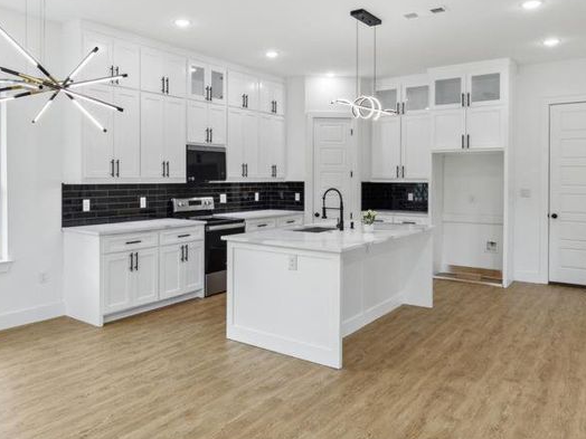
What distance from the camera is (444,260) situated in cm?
780

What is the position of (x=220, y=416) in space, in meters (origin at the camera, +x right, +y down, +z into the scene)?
(-0.44, 1.16, 3.07)

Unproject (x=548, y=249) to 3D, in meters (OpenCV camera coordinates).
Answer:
(3.28, 0.36, 7.19)

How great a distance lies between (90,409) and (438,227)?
5.75 meters

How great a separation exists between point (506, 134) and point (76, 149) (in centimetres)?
517

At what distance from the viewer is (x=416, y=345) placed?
4.51m

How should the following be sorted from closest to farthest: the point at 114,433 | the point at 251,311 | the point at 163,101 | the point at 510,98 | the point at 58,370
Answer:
the point at 114,433 < the point at 58,370 < the point at 251,311 < the point at 163,101 < the point at 510,98

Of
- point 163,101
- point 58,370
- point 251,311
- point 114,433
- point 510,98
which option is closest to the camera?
point 114,433

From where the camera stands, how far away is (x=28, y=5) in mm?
4082

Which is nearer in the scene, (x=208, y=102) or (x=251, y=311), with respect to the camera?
(x=251, y=311)

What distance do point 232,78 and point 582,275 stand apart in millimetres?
5124

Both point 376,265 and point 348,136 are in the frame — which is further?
point 348,136

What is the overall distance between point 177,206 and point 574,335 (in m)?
4.24

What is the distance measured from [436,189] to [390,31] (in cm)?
283

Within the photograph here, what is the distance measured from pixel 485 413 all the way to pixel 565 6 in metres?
3.53

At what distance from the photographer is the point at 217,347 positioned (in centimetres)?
421

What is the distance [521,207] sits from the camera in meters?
7.27

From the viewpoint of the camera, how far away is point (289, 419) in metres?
3.10

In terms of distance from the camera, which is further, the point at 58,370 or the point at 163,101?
the point at 163,101

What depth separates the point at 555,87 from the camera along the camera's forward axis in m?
6.93

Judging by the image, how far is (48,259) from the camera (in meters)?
4.73

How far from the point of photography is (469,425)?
320 cm

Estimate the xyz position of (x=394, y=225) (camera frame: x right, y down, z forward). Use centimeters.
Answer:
(102, 4, 546)
